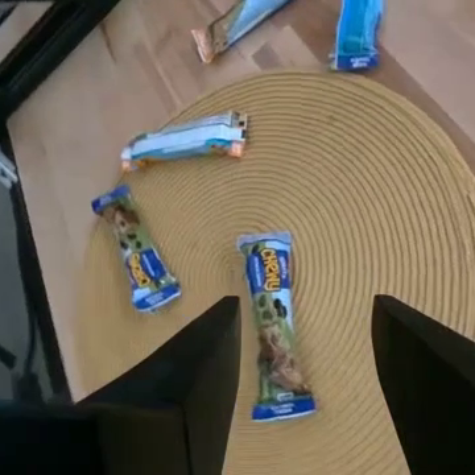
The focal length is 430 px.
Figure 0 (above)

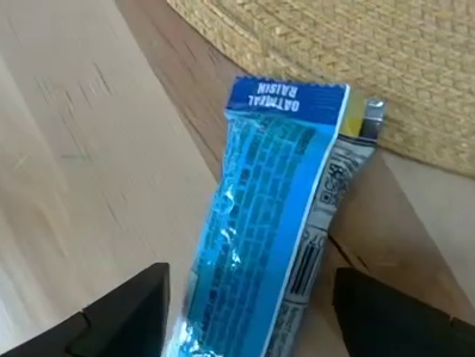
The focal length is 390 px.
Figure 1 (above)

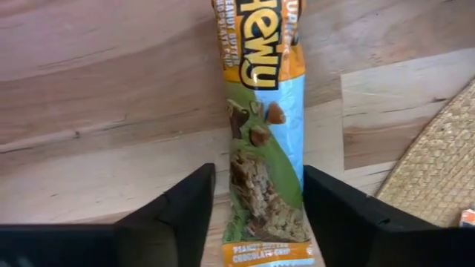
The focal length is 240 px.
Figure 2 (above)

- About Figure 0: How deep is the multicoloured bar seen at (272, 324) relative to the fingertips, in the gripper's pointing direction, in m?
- approximately 0.161 m
